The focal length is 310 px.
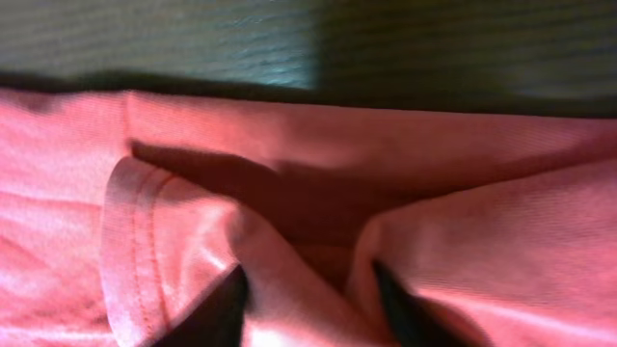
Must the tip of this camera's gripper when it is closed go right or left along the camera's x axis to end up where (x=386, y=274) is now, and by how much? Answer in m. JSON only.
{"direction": "right", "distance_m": 0.022}

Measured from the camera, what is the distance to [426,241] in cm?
9.0

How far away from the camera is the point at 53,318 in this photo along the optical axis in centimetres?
16.6

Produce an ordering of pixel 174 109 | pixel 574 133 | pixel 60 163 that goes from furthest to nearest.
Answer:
pixel 60 163 → pixel 174 109 → pixel 574 133

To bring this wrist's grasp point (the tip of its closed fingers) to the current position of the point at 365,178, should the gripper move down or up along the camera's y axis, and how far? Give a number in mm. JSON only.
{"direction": "up", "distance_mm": 33}

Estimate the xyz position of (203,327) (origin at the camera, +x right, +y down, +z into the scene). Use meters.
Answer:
(-0.020, 0.031, 0.061)

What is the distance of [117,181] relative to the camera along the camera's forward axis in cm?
10.7

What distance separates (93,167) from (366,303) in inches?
4.33

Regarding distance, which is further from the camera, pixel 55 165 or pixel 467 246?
pixel 55 165

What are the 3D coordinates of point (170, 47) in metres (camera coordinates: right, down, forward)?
(-0.041, -0.037, 0.093)

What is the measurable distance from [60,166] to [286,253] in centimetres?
9.9

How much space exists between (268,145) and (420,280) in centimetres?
6.1

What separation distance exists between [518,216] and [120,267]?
0.417 feet

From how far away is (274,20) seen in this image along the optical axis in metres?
0.09

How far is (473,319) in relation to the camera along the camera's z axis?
0.311 ft

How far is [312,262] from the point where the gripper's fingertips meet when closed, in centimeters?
1.6

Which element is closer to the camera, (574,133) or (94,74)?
(574,133)

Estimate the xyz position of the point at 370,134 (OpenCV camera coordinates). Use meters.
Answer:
(0.019, -0.011, 0.090)

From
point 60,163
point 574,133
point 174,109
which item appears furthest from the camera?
point 60,163

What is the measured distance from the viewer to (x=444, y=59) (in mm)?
81

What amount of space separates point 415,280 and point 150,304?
3.58 inches

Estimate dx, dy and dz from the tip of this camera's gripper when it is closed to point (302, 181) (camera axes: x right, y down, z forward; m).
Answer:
(-0.001, -0.032, 0.008)

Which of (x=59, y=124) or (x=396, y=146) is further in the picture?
(x=59, y=124)

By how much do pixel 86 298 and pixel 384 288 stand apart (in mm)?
159

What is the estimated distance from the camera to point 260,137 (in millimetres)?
97

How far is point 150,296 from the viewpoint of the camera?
111 millimetres

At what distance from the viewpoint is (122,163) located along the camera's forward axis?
110mm
